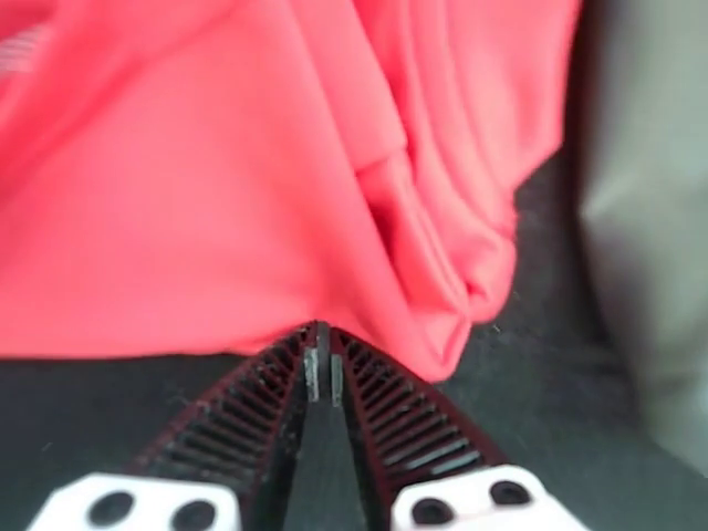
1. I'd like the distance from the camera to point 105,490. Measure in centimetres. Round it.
8 centimetres.
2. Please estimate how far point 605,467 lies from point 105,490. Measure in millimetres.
159 millimetres.
